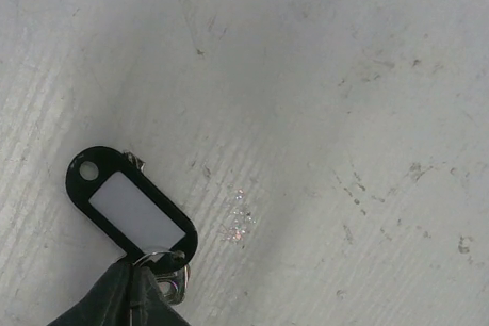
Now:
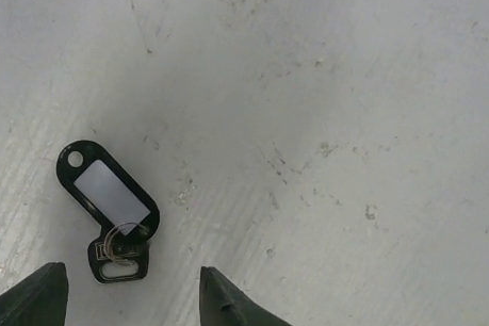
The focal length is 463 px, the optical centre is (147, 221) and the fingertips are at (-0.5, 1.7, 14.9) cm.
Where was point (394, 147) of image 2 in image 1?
out of view
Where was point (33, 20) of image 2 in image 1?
[47, 14]
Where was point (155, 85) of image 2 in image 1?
[205, 96]
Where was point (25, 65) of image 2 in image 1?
[38, 74]
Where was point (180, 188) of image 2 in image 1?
[234, 221]
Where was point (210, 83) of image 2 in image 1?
[276, 92]
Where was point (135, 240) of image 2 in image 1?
[167, 268]
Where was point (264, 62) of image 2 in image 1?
[348, 62]
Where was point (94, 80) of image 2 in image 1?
[127, 91]
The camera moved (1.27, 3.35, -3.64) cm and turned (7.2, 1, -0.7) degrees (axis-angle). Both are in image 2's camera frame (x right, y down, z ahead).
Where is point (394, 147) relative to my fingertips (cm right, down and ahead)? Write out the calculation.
In image 1: out of view, so can't triangulate
Depth ~ 19.2 cm
Right of the camera = (x - centre x) * depth / focal length = (394 - 147) * 19.2 / 463 = 10.2 cm
Down from the camera = (y - centre y) * depth / focal length = (147 - 221) * 19.2 / 463 = -3.1 cm
From the fingertips = (right, down, depth) - fingertips = (10.2, -3.1, 19.2) - (-0.5, 1.7, 14.9) = (10.7, -4.8, 4.3) cm
Would closing now pinch that exact spot? no
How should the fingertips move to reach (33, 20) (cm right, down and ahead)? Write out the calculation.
In image 1: (47, 14)
Lens distortion: small
Without the rotation = (47, 14) rotated by (-7.2, -1, 0.7) degrees = (45, 79)
Parallax in y = 79 - 20 = 59 px
Pixels from centre = 79 - 221 = -142 px
Depth = (focal length * move down - pixels from centre * move ahead) / parallax = (463 * 3.35 - (-142) * (-3.64)) / 59 = (1551.05 - 516.88) / 59 = 1034.17 / 59 = 17.5 cm
Right of the camera = (x - centre x) * depth / focal length = (33 - 147) * 17.5 / 463 = -4.3 cm
Down from the camera = (y - centre y) * depth / focal length = (20 - 221) * 17.5 / 463 = -7.6 cm
From the fingertips = (right, down, depth) - fingertips = (-4.3, -7.6, 17.5) - (-0.5, 1.7, 14.9) = (-3.8, -9.3, 2.6) cm
Would closing now pinch that exact spot? no
